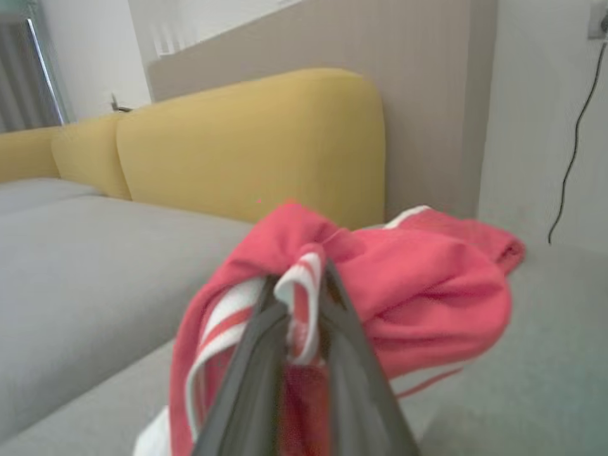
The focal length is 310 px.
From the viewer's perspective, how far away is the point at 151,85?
159.6 cm

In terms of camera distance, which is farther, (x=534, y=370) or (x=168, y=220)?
(x=168, y=220)

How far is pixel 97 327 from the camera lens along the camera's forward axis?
0.42 metres

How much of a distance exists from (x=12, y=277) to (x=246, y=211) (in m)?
0.50

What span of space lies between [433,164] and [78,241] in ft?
2.89

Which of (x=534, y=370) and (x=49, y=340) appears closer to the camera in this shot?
(x=534, y=370)

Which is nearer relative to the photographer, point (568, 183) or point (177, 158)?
point (568, 183)

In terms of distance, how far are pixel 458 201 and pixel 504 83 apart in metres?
0.36

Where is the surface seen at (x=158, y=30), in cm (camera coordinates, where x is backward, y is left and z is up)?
(-155.9, 73.3, 99.6)

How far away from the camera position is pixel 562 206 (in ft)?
2.78

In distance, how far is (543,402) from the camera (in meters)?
0.21

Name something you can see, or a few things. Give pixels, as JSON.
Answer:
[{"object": "wall cable", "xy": [577, 130]}, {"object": "garment", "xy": [421, 297]}]

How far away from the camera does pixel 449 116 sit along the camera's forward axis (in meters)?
0.75

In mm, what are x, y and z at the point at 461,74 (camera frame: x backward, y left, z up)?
(-710, -357, 349)

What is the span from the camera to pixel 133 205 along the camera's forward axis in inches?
39.44

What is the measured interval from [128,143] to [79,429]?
1.26 metres

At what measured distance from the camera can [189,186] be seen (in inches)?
39.79

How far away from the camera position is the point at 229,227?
0.74 metres
